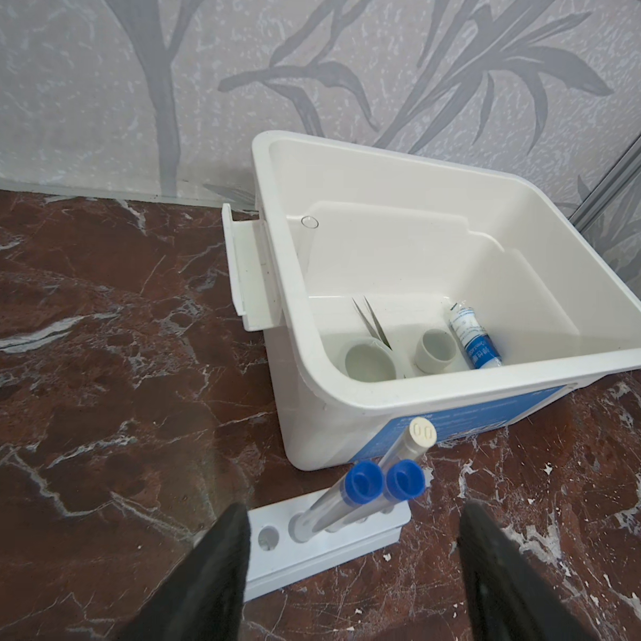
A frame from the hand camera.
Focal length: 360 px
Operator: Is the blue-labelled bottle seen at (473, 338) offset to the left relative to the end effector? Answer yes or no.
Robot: no
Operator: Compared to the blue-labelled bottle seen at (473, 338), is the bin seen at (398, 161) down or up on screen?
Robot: up
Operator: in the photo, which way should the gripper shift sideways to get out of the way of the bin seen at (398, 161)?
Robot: left
